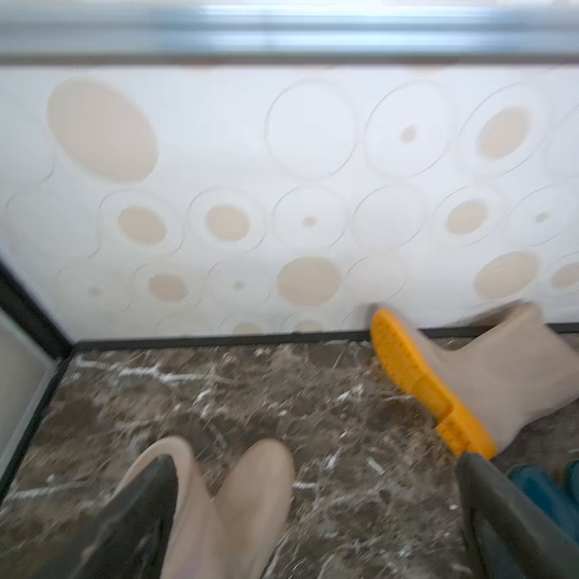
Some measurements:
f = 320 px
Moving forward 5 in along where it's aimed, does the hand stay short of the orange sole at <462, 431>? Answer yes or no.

yes

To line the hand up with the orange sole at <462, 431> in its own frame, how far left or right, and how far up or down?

Go 189 mm to the right and 254 mm down.

